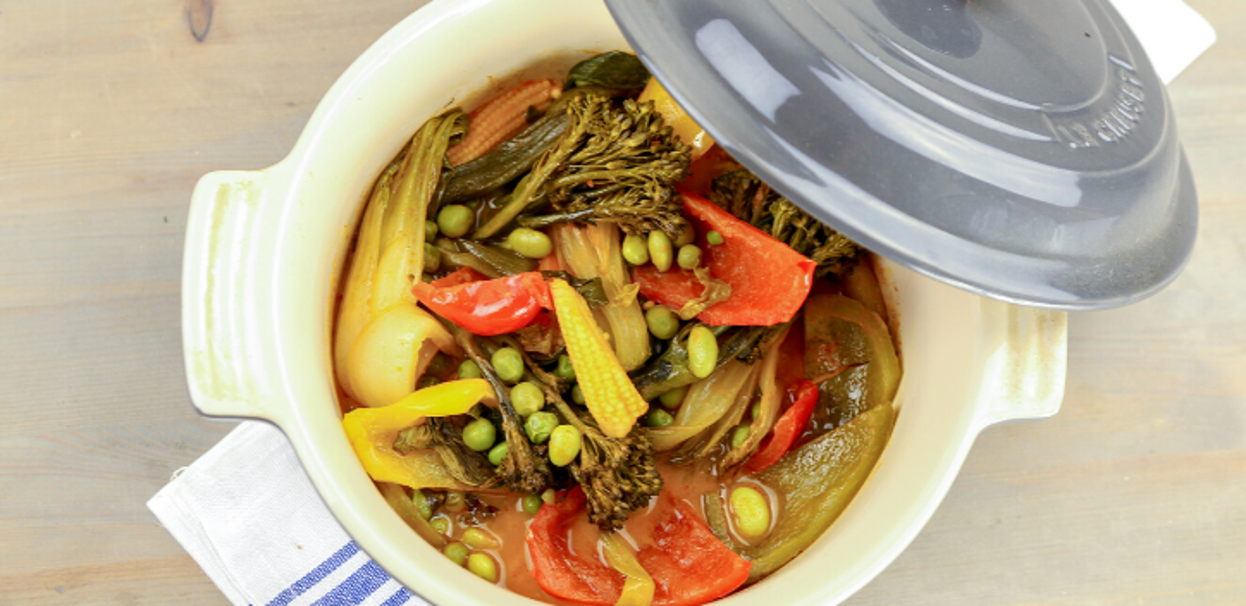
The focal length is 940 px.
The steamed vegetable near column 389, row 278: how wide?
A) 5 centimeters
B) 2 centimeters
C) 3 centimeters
C
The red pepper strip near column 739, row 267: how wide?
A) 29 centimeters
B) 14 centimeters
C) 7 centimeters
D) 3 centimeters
D
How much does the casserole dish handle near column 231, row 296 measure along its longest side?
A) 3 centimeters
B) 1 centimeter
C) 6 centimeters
C
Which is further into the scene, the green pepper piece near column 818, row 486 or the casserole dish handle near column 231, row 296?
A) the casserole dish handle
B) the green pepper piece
B
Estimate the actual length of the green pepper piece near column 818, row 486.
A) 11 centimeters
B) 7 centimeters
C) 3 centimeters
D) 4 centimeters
B
